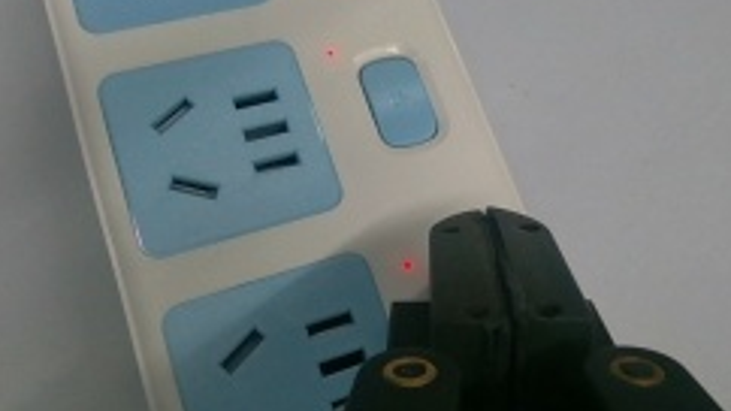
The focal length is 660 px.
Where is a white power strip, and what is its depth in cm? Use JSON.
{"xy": [288, 140], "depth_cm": 11.5}
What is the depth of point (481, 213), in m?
0.115
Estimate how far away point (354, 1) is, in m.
0.126
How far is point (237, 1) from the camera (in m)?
0.121
